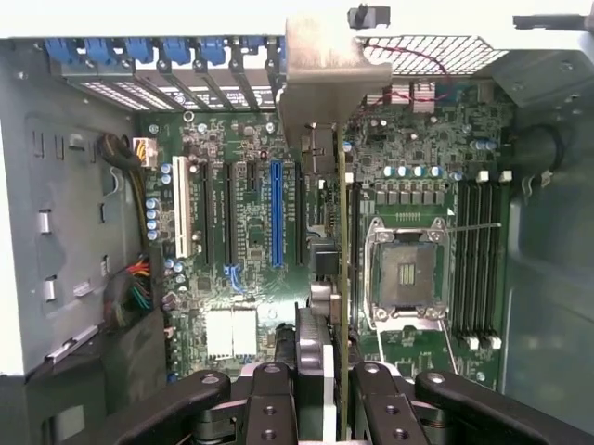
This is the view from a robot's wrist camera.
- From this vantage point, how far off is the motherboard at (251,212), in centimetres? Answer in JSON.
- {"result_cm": 32.1}
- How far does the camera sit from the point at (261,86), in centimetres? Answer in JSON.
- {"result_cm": 24.2}
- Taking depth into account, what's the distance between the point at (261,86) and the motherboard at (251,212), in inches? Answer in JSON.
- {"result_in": 4.5}
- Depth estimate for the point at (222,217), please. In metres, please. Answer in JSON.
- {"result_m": 0.321}
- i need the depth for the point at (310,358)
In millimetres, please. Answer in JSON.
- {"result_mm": 112}
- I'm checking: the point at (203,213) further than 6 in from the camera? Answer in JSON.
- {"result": true}
